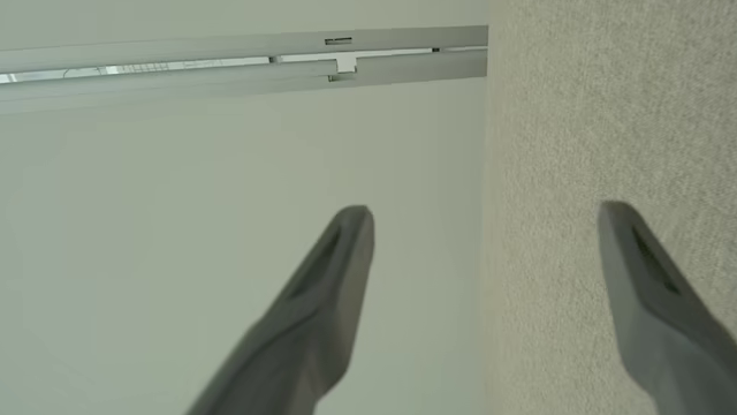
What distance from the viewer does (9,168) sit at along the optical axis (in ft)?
2.295

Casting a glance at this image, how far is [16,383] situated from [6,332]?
8.3 centimetres

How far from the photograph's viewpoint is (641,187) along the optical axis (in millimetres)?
190

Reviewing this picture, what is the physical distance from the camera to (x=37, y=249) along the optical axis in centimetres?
75.6

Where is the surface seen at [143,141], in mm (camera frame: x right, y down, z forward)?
(-257, -78, 705)

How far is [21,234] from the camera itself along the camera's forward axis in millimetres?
743

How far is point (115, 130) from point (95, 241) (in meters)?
0.154

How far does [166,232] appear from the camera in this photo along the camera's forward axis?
77.3 cm

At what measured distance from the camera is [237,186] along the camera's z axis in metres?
0.755

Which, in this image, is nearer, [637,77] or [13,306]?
[637,77]

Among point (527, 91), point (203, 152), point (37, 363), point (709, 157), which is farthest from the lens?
point (37, 363)

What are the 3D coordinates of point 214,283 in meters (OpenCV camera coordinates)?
(-0.202, 0.100, 0.817)

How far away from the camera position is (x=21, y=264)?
762mm

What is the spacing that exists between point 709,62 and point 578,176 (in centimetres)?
10.2

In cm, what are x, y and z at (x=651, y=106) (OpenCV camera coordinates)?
(9.5, -3.4, 17.8)

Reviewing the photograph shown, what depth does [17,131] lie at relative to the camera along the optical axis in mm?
680

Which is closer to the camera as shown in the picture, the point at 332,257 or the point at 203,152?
the point at 332,257

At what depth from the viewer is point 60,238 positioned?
2.476 feet

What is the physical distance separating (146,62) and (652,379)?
26.38 inches

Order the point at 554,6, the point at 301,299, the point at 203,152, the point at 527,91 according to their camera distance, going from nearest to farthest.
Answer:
1. the point at 301,299
2. the point at 554,6
3. the point at 527,91
4. the point at 203,152

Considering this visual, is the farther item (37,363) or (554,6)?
(37,363)
